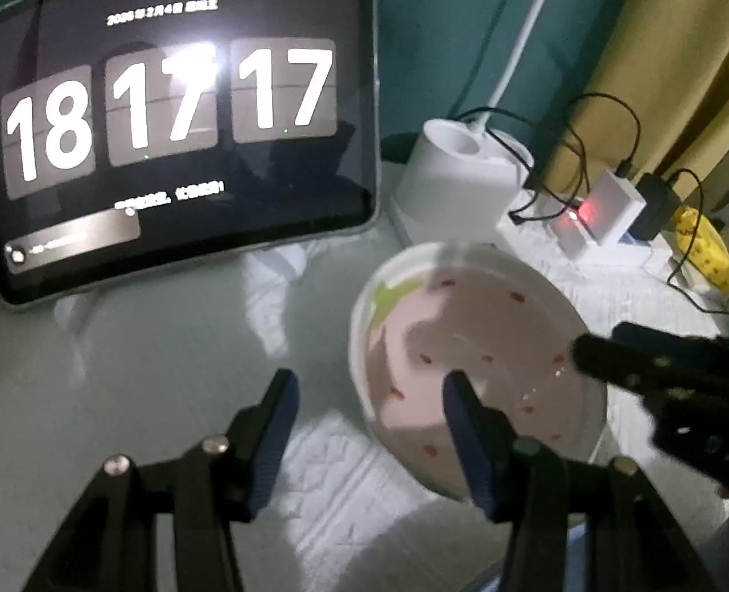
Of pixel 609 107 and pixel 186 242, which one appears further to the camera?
pixel 609 107

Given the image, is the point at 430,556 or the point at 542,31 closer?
the point at 430,556

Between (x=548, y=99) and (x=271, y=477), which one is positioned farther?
(x=548, y=99)

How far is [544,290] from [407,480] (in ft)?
0.380

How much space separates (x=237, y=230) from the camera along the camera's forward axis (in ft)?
0.594

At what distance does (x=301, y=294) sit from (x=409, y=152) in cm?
14.8

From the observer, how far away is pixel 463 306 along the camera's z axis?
17.7 cm

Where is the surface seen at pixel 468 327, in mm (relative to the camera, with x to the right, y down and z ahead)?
(56, 17, 183)

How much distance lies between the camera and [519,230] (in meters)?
0.279

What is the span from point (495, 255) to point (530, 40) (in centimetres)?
21.3

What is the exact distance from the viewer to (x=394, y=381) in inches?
6.58

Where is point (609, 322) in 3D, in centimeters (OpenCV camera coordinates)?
(20.4, 2.3, 23.9)

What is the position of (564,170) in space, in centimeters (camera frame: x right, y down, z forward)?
(21.1, -13.2, 30.8)

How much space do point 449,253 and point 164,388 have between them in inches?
6.01

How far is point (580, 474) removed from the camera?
6.6 cm

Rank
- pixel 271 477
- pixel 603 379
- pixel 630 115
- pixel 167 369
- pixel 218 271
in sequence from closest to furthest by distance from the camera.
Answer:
pixel 271 477 < pixel 603 379 < pixel 167 369 < pixel 218 271 < pixel 630 115

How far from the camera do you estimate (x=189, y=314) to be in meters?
0.170

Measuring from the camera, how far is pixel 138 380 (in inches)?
5.62

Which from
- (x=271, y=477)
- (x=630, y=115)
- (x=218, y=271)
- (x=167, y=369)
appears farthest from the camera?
(x=630, y=115)

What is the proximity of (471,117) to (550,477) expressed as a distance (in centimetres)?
23.3

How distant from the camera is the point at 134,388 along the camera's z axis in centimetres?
14.0

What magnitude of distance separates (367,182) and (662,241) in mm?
374

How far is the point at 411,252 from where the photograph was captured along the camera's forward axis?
151 mm
